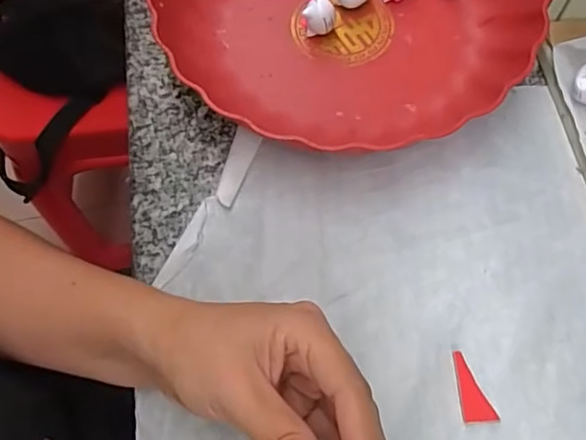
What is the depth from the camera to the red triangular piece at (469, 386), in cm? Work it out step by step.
Edges: (452, 352), (493, 422)
Actual span across the view ≈ 4.1 cm
Apparent span = √((493 − 452)² + (422 − 352)²) = 81 px
Focal length ≈ 550 px
Depth = focal length × actual span ÷ apparent span = 550 × 4.1 ÷ 81 = 27.8 cm
